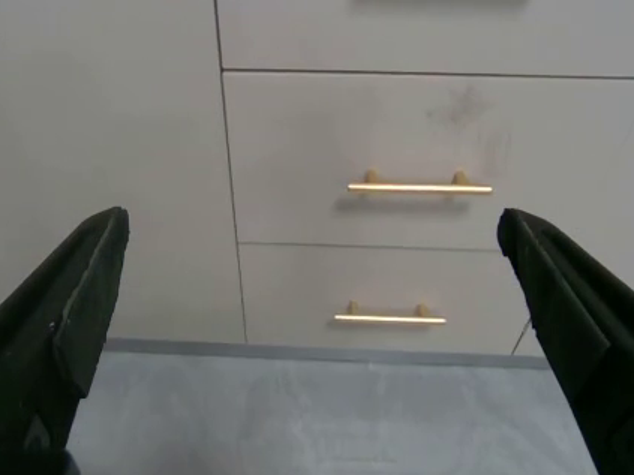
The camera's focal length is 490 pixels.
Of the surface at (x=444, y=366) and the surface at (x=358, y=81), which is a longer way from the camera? the surface at (x=444, y=366)
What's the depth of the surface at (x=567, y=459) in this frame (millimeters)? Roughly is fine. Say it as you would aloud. seven hundred nineteen millimetres
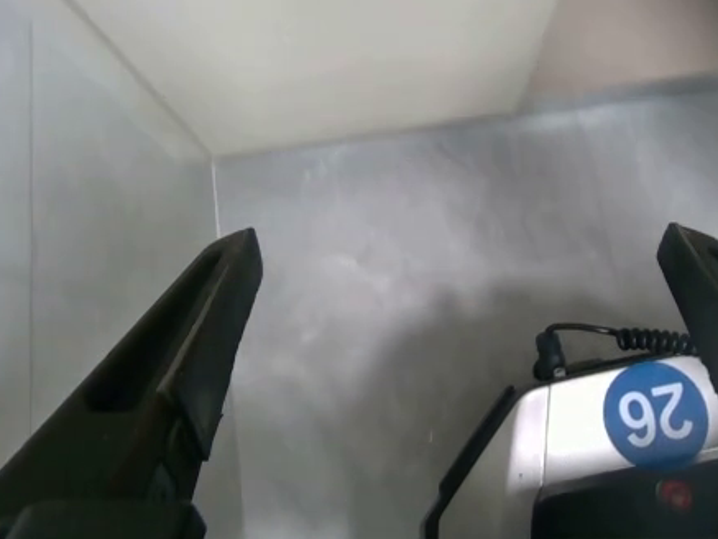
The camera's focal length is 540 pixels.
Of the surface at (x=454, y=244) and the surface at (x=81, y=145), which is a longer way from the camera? the surface at (x=454, y=244)
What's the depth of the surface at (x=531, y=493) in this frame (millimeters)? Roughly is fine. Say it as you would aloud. four hundred sixty-two millimetres
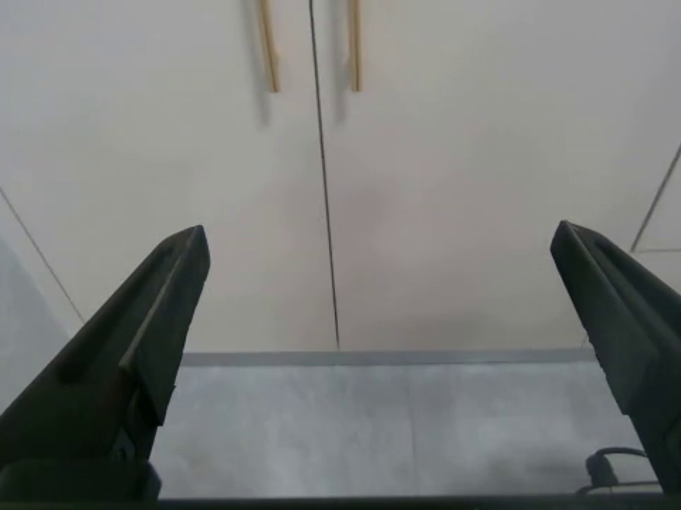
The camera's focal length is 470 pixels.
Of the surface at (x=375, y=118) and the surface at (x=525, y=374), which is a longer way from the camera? the surface at (x=525, y=374)
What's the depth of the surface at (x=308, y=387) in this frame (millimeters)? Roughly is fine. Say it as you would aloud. eight hundred twenty-five millimetres
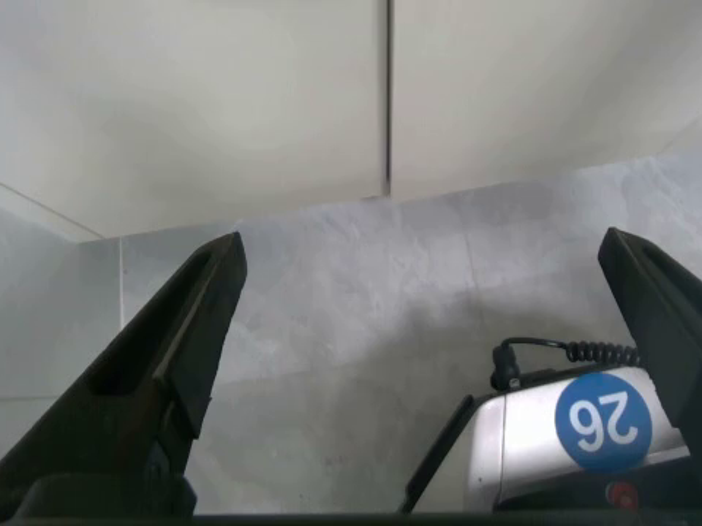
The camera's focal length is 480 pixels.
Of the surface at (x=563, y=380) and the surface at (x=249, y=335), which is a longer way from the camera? the surface at (x=249, y=335)
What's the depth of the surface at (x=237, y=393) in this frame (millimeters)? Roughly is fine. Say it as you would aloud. seven hundred twenty-one millimetres
